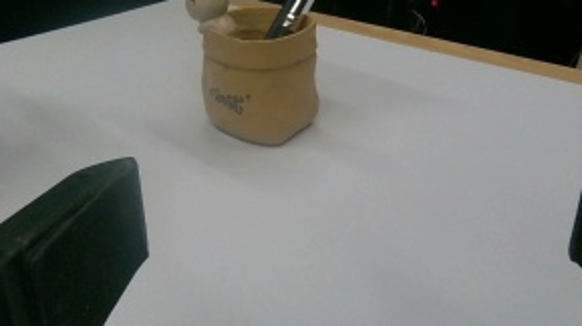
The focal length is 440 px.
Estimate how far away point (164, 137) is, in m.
0.319
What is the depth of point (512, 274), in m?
0.210
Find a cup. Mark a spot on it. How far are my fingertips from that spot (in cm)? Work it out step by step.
Where the fingertips would meet: at (351, 180), depth ≈ 11.2 cm
Cup: at (260, 93), depth ≈ 28.3 cm
Ahead = object depth - fingertip depth = 28.3 - 11.2 = 17.1 cm
Right of the fingertips ≈ -4.5 cm
Down from the fingertips ≈ -4.6 cm
Total distance = √(ahead² + right² + down²) = √(17.1² + (-4.5)² + (-4.6)²) = 18.3 cm
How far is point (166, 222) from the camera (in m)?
0.243
